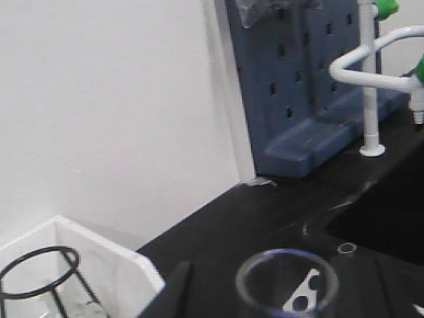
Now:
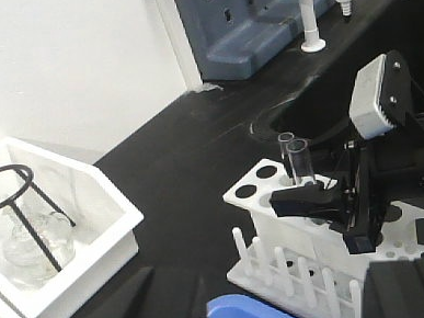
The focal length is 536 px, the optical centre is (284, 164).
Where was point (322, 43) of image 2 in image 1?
[382, 148]
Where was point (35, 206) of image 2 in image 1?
[73, 294]
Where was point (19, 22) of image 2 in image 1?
[89, 101]
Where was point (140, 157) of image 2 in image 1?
[186, 248]
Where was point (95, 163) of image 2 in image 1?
[139, 251]
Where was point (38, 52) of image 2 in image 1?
[102, 131]
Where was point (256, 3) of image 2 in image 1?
[317, 104]
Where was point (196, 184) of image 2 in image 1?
hidden
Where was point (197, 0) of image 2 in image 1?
[263, 96]
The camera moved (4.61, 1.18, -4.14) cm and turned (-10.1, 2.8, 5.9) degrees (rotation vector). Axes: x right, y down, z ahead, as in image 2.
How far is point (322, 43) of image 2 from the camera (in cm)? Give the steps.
In image 1: (382, 148)
Lens distortion: small
Corrected for the turn = (382, 148) rotated by (10.1, -2.8, -5.9) degrees = (350, 44)
Parallax in x = 350 - 322 = 28 px
Pixels from centre = 350 - 284 = 66 px
Depth = (focal length × move right - pixels from centre × move ahead) / parallax = (536 × 4.61 - 66 × (-4.14)) / 28 = (2470.96 - (-273.24)) / 28 = 2744.2 / 28 = 98.0 cm
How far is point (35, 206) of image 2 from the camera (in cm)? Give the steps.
In image 1: (73, 294)
Lens distortion: small
Corrected for the turn = (73, 294) rotated by (10.1, -2.8, -5.9) degrees = (59, 221)
Parallax in x = 59 - 35 = 24 px
Pixels from centre = 59 - 284 = -225 px
Depth = (focal length × move right - pixels from centre × move ahead) / parallax = (536 × 4.61 - (-225) × (-4.14)) / 24 = (2470.96 - 931.5) / 24 = 1539.46 / 24 = 64.1 cm
